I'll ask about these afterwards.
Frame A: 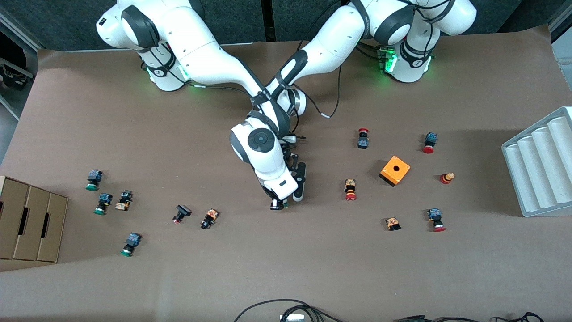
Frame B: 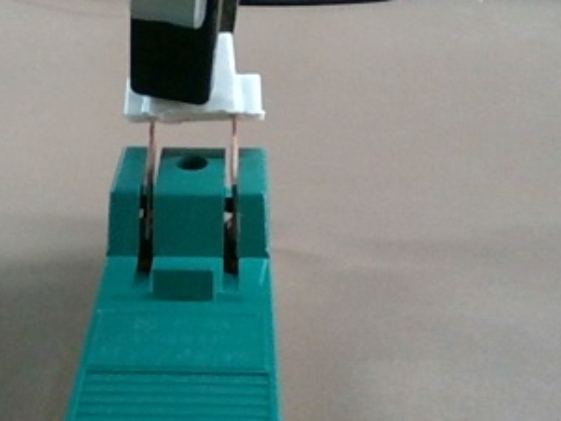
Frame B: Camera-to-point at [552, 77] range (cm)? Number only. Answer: 40.7
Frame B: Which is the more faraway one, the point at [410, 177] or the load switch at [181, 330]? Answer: point at [410, 177]
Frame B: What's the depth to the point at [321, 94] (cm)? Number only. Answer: 37.1
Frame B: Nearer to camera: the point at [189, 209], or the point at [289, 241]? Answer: point at [189, 209]
